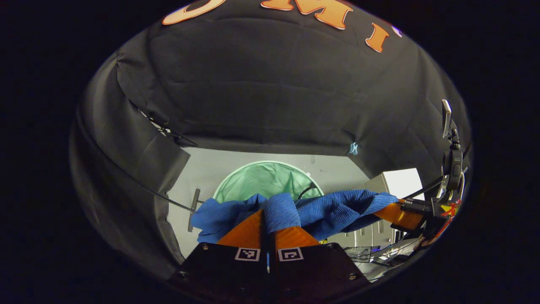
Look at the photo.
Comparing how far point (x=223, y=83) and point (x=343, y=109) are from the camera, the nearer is point (x=223, y=83).
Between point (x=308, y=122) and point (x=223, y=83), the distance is 21.6 in.
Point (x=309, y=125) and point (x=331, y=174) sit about 18.8 in from each other.
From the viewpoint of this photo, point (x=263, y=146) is 37.1 in away.
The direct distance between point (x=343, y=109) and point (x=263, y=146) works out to 23.7 in.
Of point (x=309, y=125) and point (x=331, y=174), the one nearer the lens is point (x=309, y=125).
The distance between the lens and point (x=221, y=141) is 34.2 in.
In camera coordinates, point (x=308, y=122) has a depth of 31.2 in.
